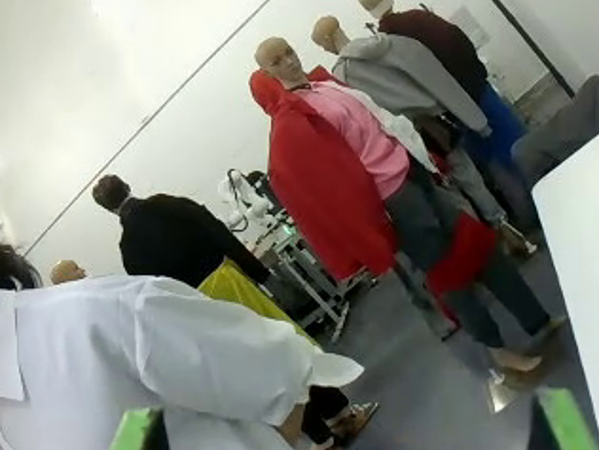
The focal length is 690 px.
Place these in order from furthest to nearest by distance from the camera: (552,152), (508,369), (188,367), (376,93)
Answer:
(376,93) > (508,369) > (552,152) > (188,367)

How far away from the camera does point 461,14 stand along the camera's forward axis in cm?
464.3

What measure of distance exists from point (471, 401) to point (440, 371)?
0.448 meters

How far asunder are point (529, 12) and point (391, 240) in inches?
66.43

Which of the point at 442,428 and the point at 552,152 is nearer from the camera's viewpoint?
the point at 552,152

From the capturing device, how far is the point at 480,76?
10.604 ft

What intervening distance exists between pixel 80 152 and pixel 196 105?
3.451 feet

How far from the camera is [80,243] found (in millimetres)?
5554

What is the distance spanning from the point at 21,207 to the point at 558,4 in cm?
450.5

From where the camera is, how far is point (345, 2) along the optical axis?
4.817 metres

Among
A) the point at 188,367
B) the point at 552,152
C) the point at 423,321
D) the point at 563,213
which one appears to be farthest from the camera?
the point at 423,321

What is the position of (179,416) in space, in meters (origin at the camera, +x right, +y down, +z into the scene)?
(-0.136, 0.215, 0.742)

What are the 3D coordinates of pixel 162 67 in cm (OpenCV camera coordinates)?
(-106.9, -121.5, 513.6)

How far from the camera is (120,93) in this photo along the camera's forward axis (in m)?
5.222

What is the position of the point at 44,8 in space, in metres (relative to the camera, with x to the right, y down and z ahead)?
(-2.023, -1.697, 4.970)

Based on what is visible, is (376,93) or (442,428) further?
(376,93)

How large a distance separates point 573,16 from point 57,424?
3.325 m

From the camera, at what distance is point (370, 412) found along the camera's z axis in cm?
342.4

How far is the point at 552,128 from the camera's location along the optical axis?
2147 mm

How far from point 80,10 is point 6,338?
4786mm

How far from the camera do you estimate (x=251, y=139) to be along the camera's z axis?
532.3 centimetres

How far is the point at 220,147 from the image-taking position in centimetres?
536.9

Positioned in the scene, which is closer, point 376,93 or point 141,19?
point 376,93
